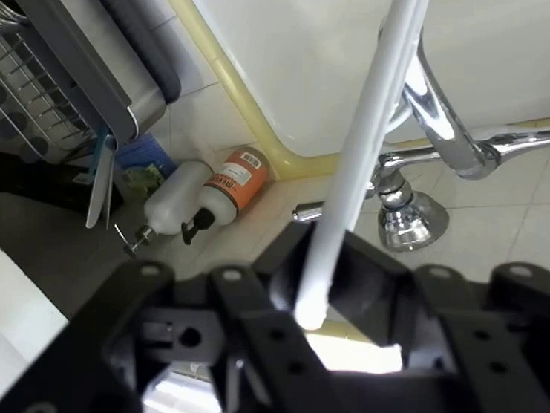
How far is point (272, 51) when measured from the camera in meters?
0.809

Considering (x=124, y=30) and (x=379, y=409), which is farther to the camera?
(x=124, y=30)

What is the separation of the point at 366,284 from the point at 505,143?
35.7 cm

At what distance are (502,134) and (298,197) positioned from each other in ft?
1.203

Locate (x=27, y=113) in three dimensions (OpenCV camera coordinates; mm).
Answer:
(-476, -180, 996)

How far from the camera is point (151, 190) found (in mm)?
1048

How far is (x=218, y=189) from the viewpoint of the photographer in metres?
0.796

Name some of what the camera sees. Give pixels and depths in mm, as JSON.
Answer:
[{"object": "spout", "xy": [437, 108], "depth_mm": 403}, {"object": "tap", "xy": [470, 157], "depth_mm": 441}]

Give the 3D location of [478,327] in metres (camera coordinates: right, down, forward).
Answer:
(0.036, 0.022, 0.105)

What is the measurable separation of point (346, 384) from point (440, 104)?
0.344m

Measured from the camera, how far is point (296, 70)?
83.9cm

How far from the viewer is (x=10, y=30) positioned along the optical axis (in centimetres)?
65.2

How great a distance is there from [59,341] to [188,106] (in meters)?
0.798

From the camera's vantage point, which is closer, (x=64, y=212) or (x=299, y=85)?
(x=299, y=85)

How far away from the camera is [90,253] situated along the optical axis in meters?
1.047

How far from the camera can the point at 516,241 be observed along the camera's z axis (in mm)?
514

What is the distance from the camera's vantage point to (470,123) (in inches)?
25.86

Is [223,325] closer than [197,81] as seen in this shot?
Yes
